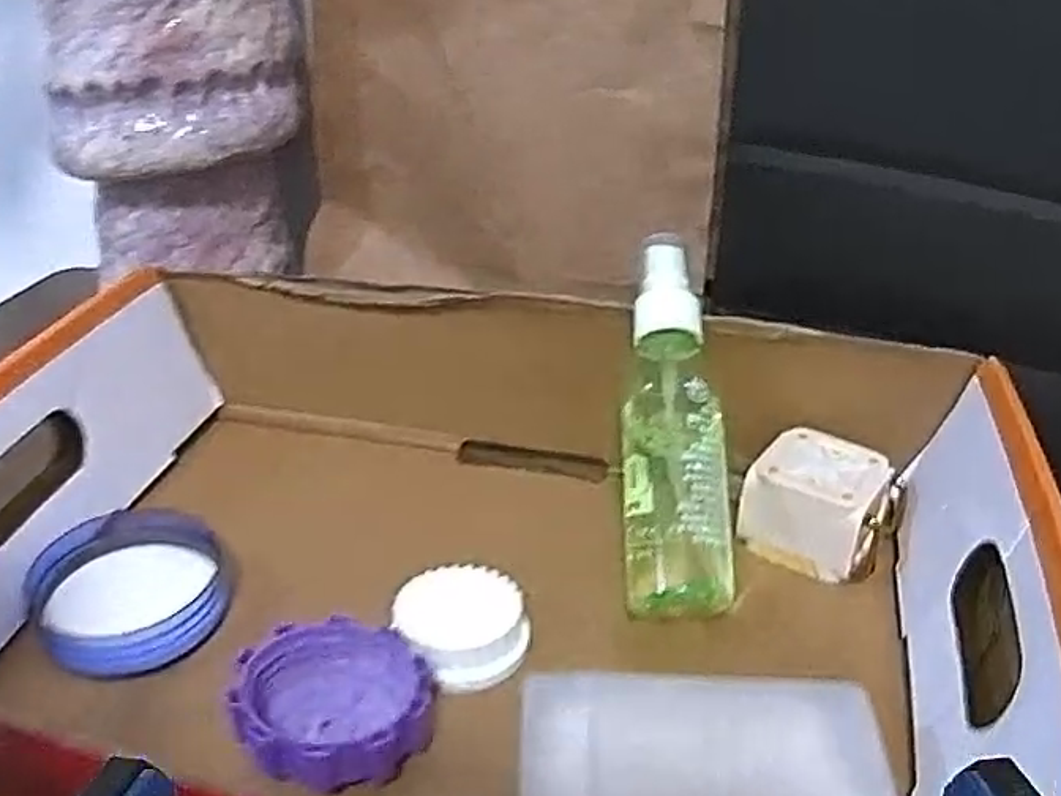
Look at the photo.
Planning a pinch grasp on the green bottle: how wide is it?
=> Just about 3.1 cm.
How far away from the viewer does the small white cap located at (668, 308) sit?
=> That's 30.9 cm.
